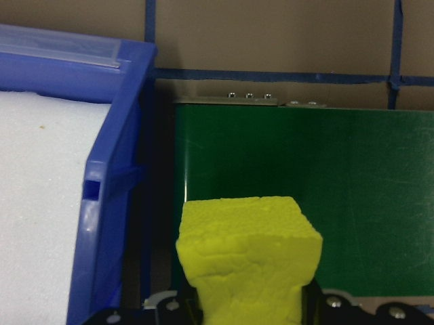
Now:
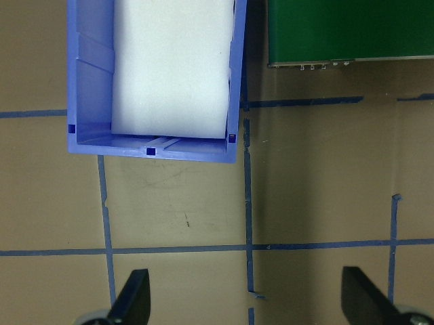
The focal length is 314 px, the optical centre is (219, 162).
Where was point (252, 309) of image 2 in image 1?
out of view
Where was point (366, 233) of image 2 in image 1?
out of view
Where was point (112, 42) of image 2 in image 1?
out of view
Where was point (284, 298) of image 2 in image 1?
out of view
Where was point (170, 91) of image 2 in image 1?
[15, 306]
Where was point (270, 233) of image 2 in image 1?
out of view
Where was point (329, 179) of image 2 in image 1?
out of view
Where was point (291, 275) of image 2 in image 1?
out of view
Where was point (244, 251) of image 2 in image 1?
out of view
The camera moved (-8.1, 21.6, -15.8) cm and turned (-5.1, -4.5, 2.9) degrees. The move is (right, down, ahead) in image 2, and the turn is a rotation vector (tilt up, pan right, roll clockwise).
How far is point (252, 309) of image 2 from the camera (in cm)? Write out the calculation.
In image 1: out of view, so can't triangulate
Depth ≈ 55.2 cm
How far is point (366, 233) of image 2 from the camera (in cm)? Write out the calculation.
In image 1: out of view, so can't triangulate
Depth ≈ 52.1 cm
